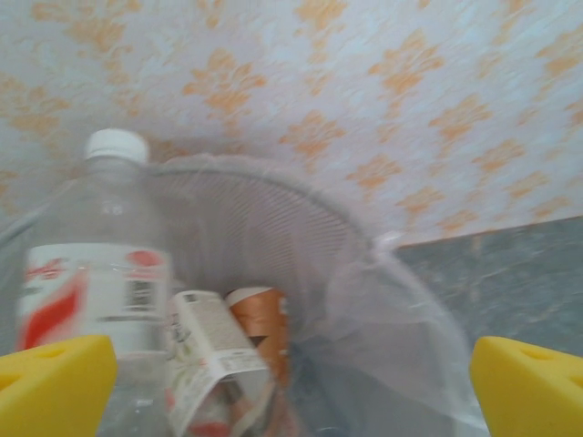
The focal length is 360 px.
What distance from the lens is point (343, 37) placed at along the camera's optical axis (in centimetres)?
25.1

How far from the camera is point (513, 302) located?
1.529 ft

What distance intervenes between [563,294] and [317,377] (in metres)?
0.359

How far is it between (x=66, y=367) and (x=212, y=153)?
0.856 feet

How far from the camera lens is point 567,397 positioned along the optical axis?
0.063 m

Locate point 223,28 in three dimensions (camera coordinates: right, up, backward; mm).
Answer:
(-41, 124, -232)

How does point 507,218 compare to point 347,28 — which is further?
point 507,218

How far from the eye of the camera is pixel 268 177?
223 millimetres

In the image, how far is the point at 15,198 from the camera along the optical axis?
0.320 m

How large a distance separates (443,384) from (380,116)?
0.232 meters

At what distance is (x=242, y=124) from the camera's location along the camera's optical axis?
29.9 centimetres

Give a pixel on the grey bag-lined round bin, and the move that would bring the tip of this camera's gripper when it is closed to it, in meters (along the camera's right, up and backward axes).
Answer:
(273,187), offset (-0.010, 0.055, -0.130)

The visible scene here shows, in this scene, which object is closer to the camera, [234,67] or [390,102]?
[234,67]

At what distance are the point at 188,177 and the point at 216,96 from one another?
0.078 meters

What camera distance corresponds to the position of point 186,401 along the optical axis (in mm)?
224

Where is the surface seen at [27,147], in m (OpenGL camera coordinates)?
(-0.204, 0.057, -0.279)

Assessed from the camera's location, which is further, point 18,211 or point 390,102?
point 18,211

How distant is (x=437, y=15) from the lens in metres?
0.249
